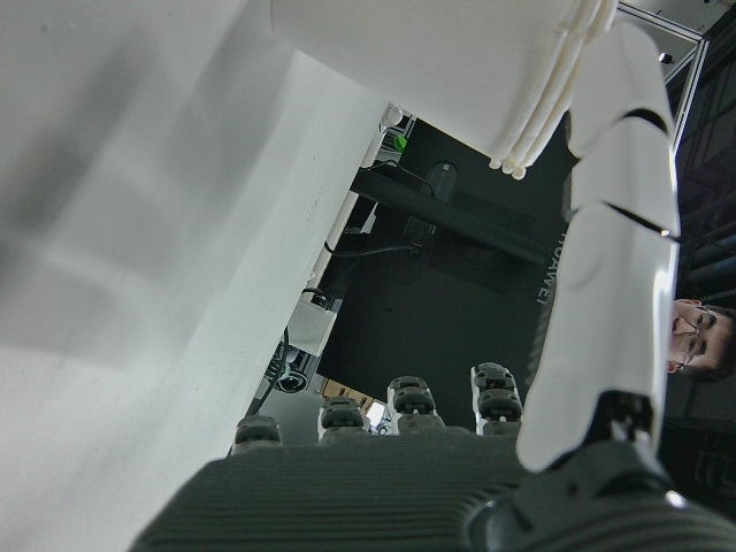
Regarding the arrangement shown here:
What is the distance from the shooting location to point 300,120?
0.306m

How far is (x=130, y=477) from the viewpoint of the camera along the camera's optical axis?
0.885 feet

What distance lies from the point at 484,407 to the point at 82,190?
5.58 inches

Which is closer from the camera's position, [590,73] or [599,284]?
[599,284]

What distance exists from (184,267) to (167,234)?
31 mm

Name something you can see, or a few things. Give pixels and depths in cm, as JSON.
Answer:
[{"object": "white cup", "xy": [460, 70], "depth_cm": 19.3}]

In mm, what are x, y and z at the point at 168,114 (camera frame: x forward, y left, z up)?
(167, 63, 52)

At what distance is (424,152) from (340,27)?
616 mm

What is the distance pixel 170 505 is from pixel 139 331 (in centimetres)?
13.6

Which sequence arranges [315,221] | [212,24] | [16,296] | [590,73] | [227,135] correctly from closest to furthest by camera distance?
[590,73] < [16,296] < [212,24] < [227,135] < [315,221]

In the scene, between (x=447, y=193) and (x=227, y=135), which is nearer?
(x=227, y=135)

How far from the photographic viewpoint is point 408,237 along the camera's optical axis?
78.4cm

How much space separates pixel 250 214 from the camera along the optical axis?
0.933 feet

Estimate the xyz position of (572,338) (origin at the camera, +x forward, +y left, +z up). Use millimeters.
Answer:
(80, -30, -9)

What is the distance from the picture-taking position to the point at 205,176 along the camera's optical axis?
8.35 inches

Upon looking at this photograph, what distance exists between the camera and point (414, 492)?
0.086 meters

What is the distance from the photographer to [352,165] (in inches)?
20.97

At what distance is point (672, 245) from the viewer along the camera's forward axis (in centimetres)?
8.6
